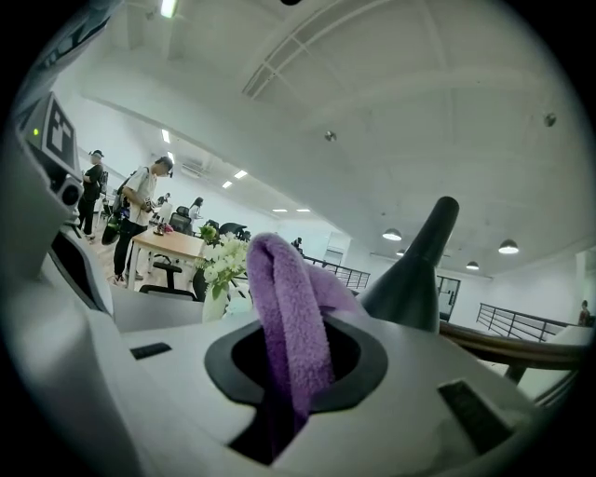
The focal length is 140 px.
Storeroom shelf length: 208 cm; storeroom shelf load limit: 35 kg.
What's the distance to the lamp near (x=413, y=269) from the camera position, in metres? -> 0.13 m
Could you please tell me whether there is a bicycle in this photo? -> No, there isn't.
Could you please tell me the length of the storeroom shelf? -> The storeroom shelf is 208 cm long.
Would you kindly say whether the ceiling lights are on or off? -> They are on.
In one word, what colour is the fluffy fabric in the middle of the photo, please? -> Purple
